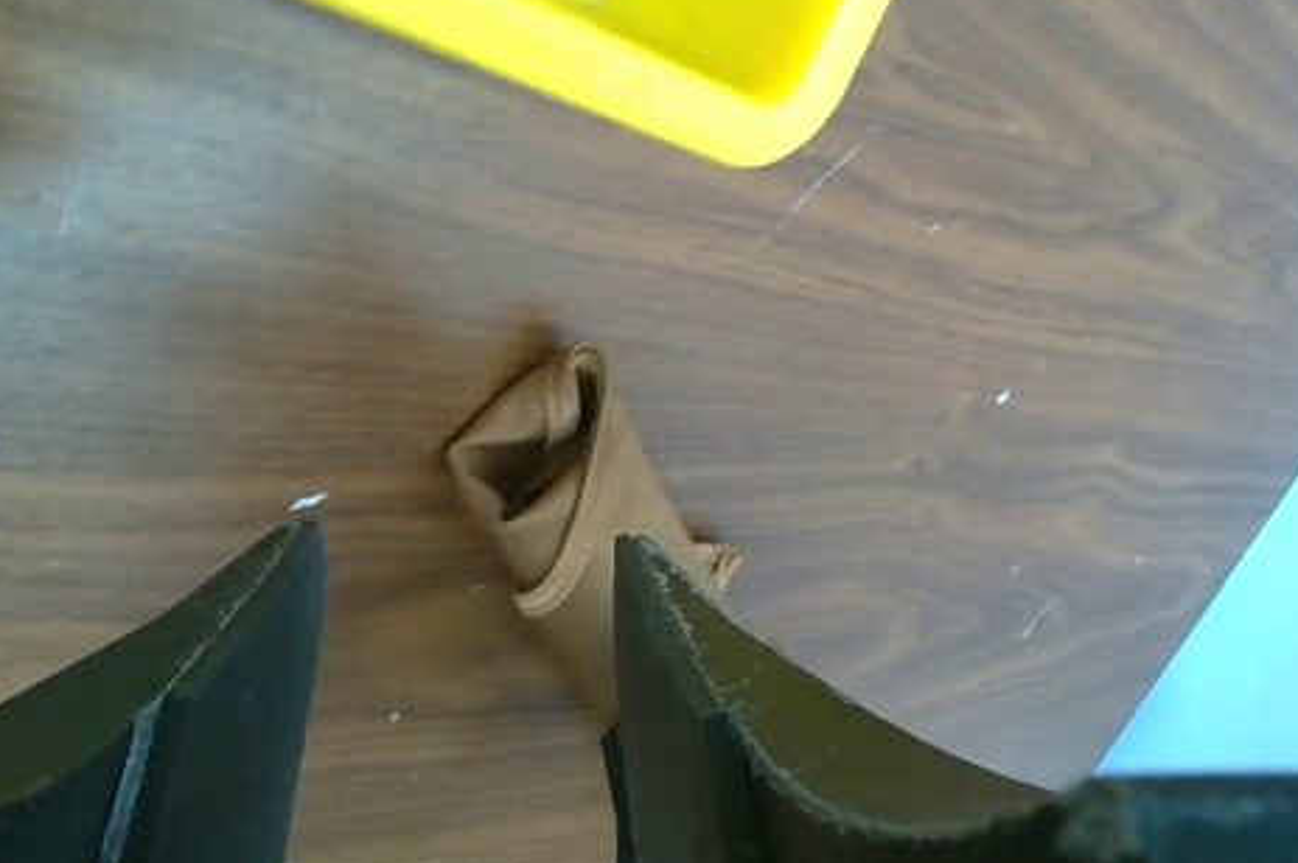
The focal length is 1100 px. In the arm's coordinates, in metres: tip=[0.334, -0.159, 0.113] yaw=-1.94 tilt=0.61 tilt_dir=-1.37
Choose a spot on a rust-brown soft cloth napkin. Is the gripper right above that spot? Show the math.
Rust-brown soft cloth napkin: pixel (553, 474)
Where the gripper would land: (230, 279)
Error right in the picture ≈ 0.072 m
Error up in the picture ≈ -0.067 m
Picture right, in the arm's axes = (cos(yaw), sin(yaw)) = (cos(-1.94), sin(-1.94)) = (-0.361, -0.933)
Picture up, in the arm's axes = (-sin(yaw), cos(yaw)) = (0.933, -0.361)
Move = error right * picture right + error up * picture up = 0.072 * (-0.361, -0.933) + (-0.067) * (0.933, -0.361) = (-0.089, -0.043) m
Target = tip + move = (0.334, -0.159) + (-0.089, -0.043) = (0.245, -0.202) m
Length of the move = sqrt((-0.089)^2 + (-0.043)^2) = 0.099 m
Lined up (within 0.02 m)? 0.099 >= 0.02, so no
